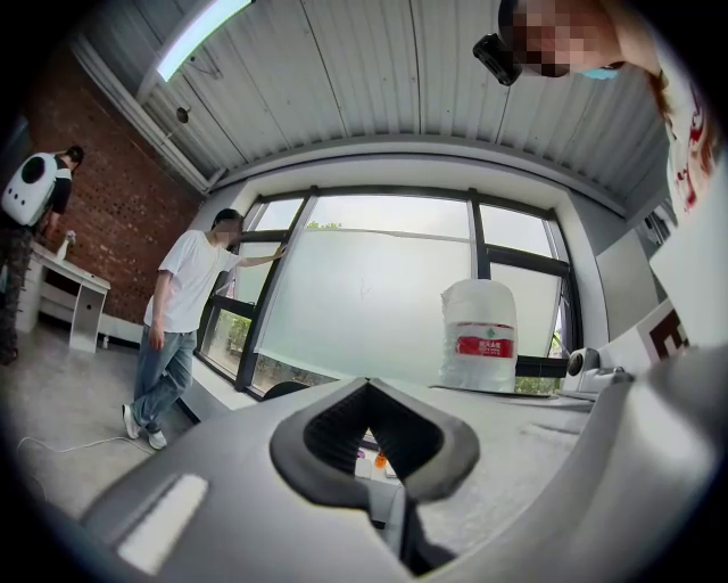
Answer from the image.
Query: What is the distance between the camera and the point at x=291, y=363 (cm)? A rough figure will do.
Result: 117 cm
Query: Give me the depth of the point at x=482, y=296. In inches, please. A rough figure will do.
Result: 19 in
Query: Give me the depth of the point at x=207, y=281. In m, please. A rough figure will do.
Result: 0.86 m
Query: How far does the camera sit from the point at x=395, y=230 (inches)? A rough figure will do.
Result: 53 in
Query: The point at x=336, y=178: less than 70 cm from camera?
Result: no
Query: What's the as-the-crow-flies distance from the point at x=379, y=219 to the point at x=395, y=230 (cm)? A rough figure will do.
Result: 19 cm
